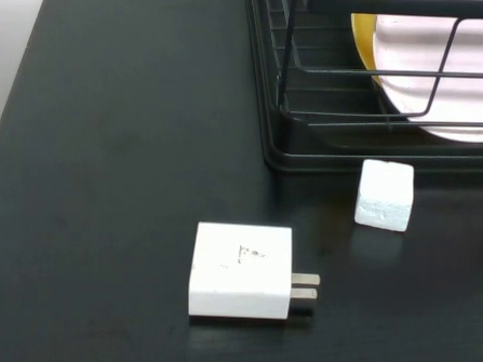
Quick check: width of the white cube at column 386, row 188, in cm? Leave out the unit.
3

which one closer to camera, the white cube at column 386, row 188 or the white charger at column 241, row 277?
white charger

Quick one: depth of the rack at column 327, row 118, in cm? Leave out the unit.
49

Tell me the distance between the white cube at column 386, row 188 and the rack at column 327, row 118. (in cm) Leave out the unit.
9

